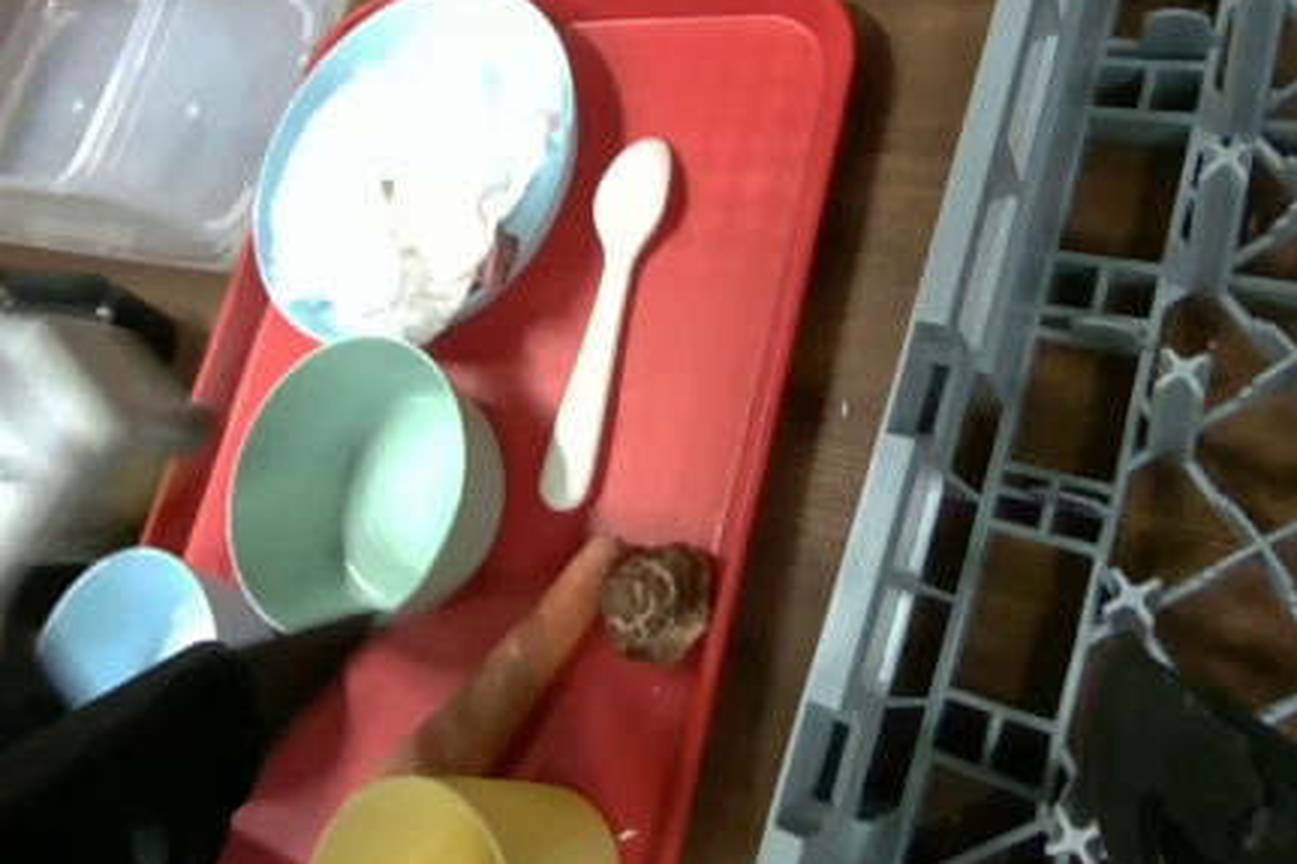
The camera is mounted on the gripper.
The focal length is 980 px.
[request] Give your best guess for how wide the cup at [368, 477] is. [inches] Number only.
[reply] 4.3
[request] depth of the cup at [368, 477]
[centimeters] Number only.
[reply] 41.3
